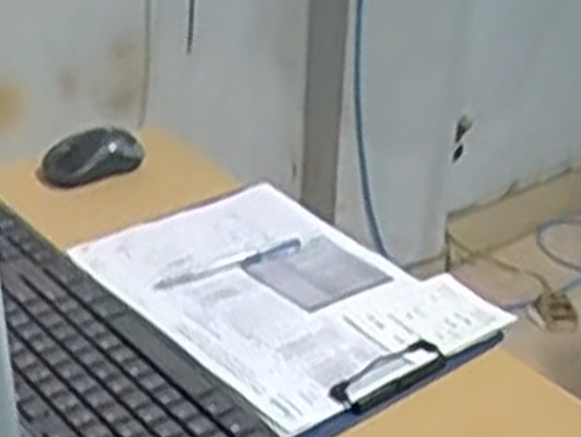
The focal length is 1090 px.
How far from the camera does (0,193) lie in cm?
98.7

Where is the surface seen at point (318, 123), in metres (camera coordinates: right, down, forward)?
(0.056, -0.191, 2.227)

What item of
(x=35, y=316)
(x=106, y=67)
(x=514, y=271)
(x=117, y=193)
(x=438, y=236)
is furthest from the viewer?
(x=514, y=271)

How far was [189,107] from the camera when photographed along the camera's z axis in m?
2.137

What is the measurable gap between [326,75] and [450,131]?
13.11 inches

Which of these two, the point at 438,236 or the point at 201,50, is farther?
the point at 438,236

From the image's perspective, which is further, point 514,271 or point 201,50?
point 514,271

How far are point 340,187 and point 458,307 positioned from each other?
58.31 inches

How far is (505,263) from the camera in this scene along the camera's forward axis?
2.833 metres

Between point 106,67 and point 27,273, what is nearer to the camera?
point 27,273

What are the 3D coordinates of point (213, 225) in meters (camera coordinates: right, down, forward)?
(-0.065, 0.006, 0.923)

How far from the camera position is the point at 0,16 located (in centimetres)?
189.6

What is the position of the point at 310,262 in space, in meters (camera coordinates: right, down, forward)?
(0.016, 0.036, 0.893)

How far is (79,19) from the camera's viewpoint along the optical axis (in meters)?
1.912

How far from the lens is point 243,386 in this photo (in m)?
0.734

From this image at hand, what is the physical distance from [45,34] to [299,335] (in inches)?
47.70

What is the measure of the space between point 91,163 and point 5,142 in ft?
3.178

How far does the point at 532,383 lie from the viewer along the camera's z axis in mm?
788

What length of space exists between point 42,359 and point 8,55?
3.900ft

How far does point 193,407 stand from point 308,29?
1.525m

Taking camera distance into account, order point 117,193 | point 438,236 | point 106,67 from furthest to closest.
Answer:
point 438,236 → point 106,67 → point 117,193

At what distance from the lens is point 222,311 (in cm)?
81.1

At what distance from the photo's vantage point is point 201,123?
214.3 centimetres
